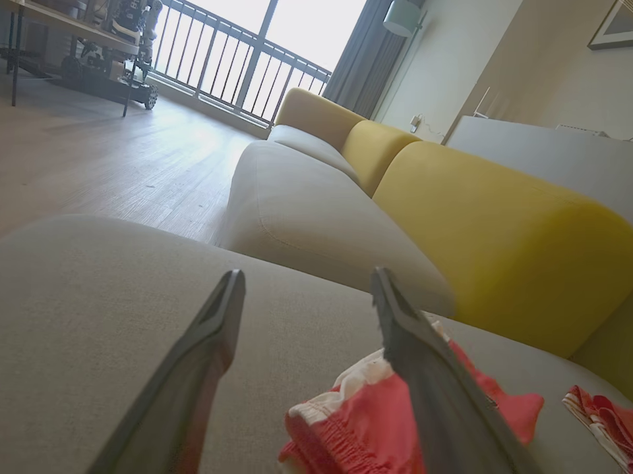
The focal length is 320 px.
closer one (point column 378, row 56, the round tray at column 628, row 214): Not in the image
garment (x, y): column 359, row 421
